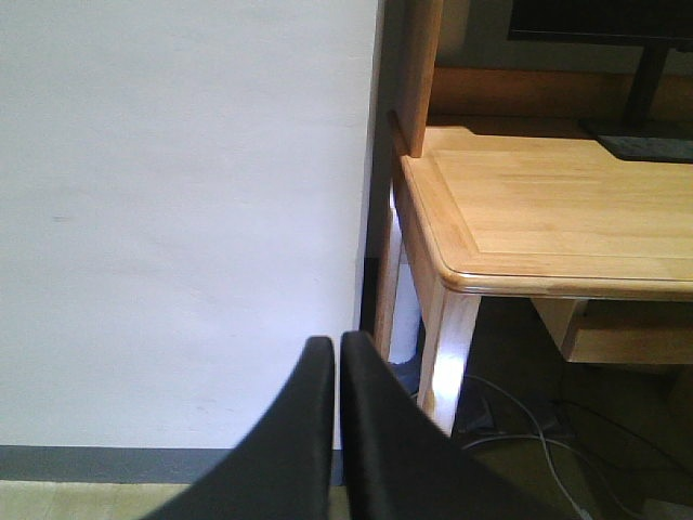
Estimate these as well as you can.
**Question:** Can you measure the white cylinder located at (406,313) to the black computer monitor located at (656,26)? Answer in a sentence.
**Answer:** Taking depth into account, the white cylinder located at (406,313) and the black computer monitor located at (656,26) are 0.720 m apart.

